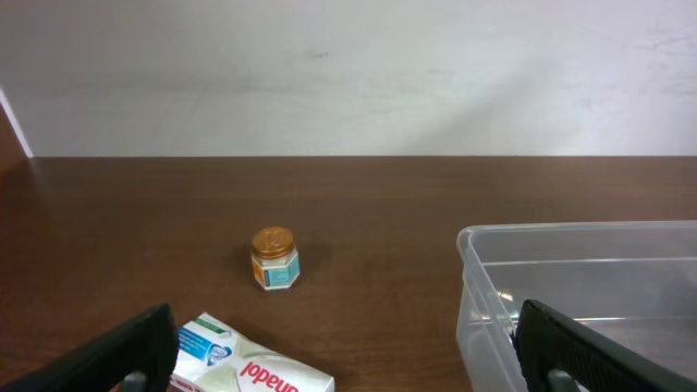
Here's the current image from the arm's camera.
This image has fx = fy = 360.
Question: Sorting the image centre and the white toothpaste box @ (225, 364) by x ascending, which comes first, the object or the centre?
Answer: The object

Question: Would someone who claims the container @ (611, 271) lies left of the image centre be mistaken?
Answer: Yes

